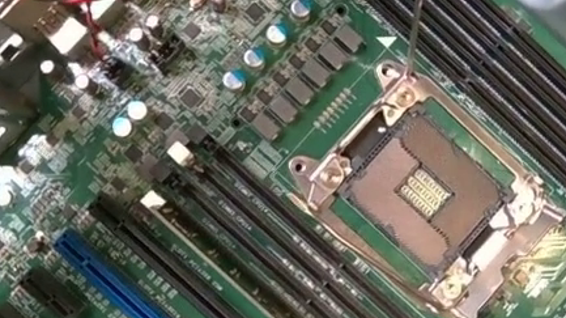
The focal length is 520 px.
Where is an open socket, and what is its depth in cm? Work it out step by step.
Position in the image: (424, 185)
Edge pixels: (446, 310), (542, 183)
Span in pixels = √((542 − 446)² + (310 − 183)²) = 159 px
Physical span ≈ 7.0 cm
Distance = focal length × physical span / span in pixels = 520 × 7.0 / 159 = 22.9 cm
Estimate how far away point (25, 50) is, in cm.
20.3
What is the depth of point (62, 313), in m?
0.205
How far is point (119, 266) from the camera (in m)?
0.217
